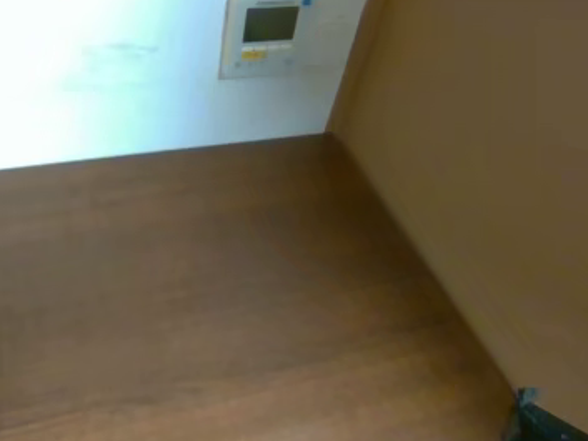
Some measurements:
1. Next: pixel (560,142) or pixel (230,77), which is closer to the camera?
pixel (560,142)
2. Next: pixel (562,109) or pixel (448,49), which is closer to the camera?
pixel (562,109)
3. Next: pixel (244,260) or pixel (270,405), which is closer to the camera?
pixel (270,405)
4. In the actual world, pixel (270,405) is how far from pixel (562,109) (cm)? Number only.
44.7
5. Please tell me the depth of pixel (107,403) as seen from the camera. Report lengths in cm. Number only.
56.7
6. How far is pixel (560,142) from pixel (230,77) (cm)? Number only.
45.9
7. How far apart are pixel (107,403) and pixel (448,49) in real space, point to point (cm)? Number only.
60.5
